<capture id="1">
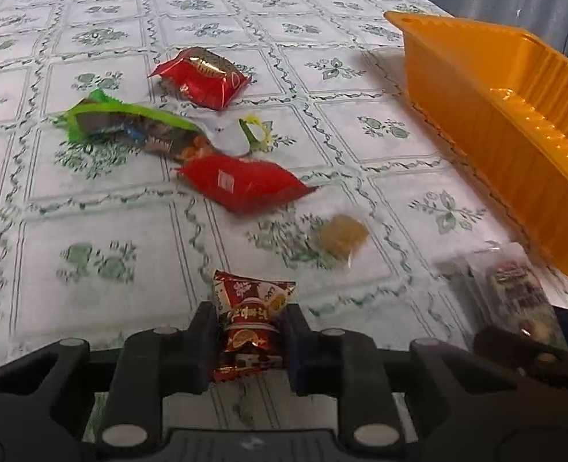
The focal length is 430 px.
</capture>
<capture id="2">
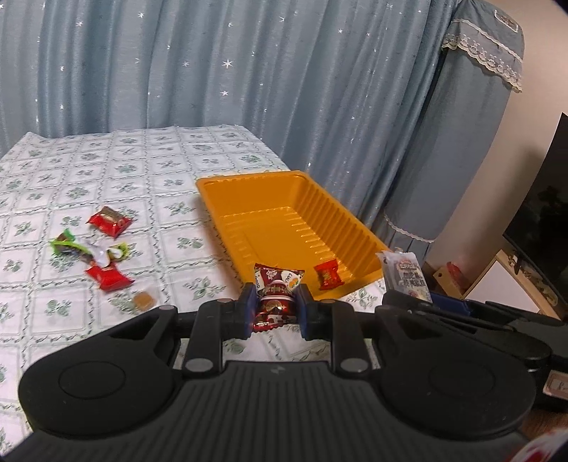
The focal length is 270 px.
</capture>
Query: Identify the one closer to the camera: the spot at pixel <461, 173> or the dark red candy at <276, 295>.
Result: the dark red candy at <276, 295>
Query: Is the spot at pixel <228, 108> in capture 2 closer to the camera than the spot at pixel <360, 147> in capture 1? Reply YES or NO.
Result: NO
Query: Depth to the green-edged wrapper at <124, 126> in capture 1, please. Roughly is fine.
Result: about 0.23 m
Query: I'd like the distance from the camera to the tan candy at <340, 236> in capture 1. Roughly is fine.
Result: about 0.22 m
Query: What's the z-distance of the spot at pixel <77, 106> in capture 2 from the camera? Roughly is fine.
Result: about 0.61 m
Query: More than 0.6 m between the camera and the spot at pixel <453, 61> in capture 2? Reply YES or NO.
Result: YES
